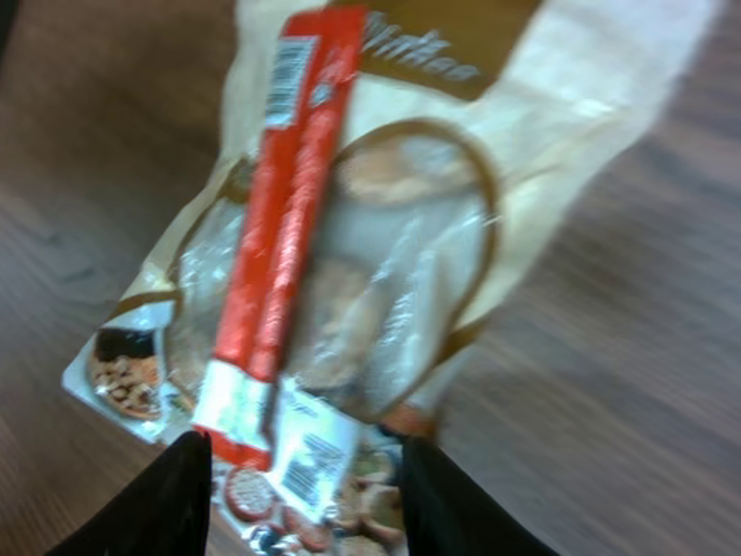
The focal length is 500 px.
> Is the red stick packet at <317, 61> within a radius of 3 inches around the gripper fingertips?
no
